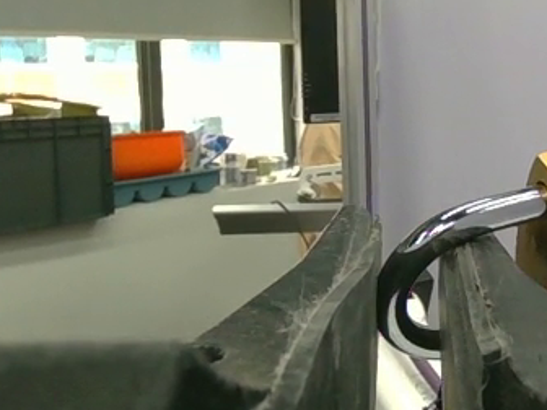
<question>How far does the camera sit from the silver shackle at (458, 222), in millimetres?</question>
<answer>I'd say 128 mm.</answer>
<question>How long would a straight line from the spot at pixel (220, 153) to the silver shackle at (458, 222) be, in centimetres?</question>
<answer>I get 299.0 cm.</answer>
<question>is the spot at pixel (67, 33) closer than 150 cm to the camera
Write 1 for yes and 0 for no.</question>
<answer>0</answer>
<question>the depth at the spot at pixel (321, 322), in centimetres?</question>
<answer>The camera is 8.7 cm from the spot at pixel (321, 322).</answer>
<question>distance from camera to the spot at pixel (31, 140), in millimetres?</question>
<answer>2319 mm, roughly.</answer>
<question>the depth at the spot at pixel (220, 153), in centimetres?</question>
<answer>It's about 310.0 cm away.</answer>
